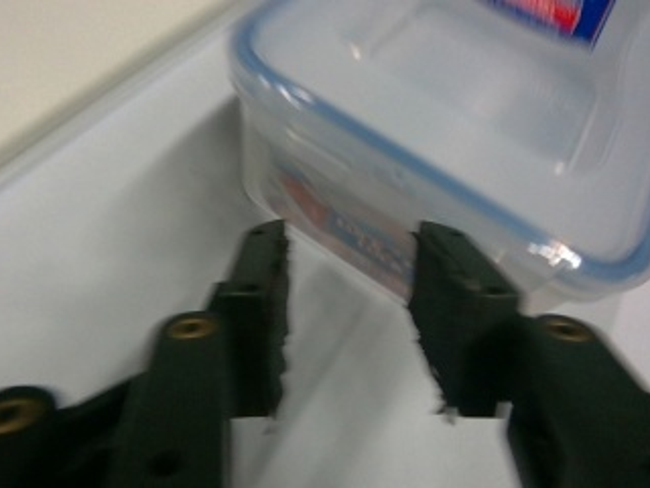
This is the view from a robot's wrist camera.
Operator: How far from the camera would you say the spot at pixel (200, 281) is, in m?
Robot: I'd say 0.152 m.
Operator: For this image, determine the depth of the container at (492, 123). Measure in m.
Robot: 0.216 m or so.
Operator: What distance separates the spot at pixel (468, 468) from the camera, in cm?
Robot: It's roughly 13.7 cm from the lens.
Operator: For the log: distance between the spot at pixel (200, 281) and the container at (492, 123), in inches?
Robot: My estimate is 6.2 in.
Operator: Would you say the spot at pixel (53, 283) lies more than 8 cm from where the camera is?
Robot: Yes.
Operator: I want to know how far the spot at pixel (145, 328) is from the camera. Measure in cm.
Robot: Around 14.0 cm.
